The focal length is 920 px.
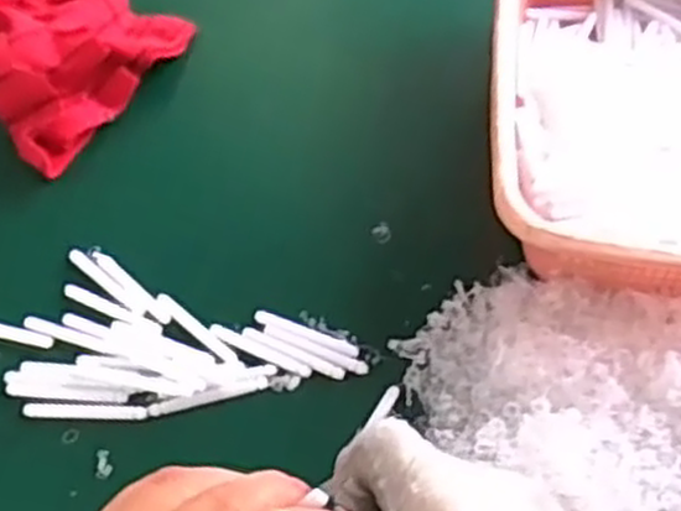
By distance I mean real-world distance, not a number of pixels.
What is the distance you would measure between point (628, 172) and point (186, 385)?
0.258 m

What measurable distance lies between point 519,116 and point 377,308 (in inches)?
5.49

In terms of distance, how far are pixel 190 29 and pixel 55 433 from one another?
0.297 m

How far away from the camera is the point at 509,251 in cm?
51.7

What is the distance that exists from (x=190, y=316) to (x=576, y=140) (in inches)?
9.11

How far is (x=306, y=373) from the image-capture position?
0.477 metres

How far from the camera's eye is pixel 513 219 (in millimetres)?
442

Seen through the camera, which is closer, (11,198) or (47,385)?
(47,385)

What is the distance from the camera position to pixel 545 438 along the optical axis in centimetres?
41.3

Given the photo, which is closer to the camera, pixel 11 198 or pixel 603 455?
pixel 603 455

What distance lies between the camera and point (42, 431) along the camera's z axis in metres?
0.467

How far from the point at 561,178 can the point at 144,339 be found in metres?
0.234

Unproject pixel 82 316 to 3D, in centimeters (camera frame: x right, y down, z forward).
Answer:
(-13.4, 3.3, 50.8)

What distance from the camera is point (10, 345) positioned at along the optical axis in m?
0.497

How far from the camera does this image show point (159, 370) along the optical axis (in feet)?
1.575

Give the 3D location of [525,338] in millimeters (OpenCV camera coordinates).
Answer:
(90, 40, 442)

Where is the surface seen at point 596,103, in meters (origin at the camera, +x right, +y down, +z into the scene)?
(0.150, -0.089, 0.537)

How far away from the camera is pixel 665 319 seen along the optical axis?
451 mm

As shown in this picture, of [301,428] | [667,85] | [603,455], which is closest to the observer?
[603,455]

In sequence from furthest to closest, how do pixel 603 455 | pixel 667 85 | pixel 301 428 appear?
pixel 667 85, pixel 301 428, pixel 603 455

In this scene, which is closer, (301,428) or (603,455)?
(603,455)

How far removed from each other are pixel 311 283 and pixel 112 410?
4.79 inches

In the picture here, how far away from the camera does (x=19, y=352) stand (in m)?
0.495
